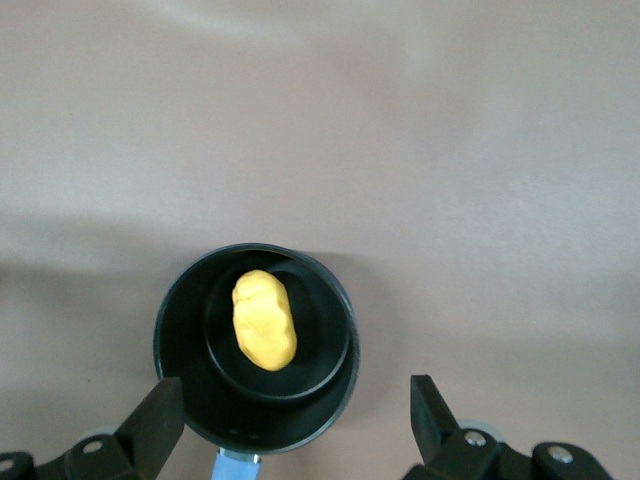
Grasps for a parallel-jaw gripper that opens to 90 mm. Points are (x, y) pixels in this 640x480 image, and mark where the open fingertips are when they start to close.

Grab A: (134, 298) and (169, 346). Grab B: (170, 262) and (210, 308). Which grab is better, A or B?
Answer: B

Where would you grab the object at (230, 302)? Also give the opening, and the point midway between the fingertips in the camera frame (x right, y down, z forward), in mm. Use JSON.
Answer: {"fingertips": [[283, 326], [346, 270]], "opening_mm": 84, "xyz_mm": [-8, 56, 383]}

